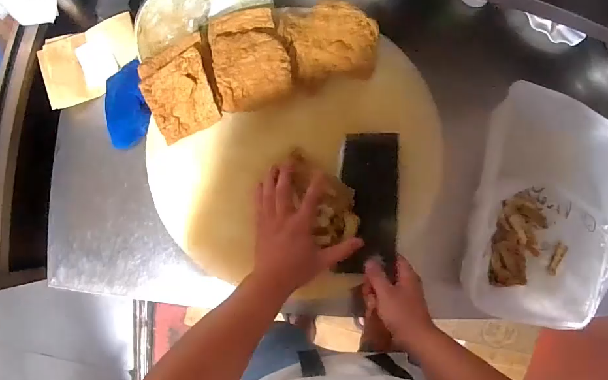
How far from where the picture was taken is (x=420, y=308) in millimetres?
509

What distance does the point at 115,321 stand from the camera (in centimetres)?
140.1

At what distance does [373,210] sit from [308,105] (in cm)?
18.9

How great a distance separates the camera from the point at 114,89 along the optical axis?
660 mm

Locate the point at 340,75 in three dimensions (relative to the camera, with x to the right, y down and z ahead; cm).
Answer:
(5.4, -17.6, 59.5)

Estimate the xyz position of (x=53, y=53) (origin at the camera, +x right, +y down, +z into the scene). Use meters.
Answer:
(-0.469, -0.267, 0.616)

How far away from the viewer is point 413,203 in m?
0.618

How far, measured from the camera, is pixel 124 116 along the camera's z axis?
661mm

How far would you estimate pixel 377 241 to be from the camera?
583 mm

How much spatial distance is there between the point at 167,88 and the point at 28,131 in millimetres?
414

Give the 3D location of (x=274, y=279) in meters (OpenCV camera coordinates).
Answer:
(-0.039, 0.116, 0.513)

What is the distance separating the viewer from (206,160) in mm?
595

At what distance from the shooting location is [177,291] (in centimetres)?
147.6

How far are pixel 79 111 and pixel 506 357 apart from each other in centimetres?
182.1

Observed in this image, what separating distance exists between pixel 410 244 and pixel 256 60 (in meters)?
0.370

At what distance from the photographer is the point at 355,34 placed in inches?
22.85
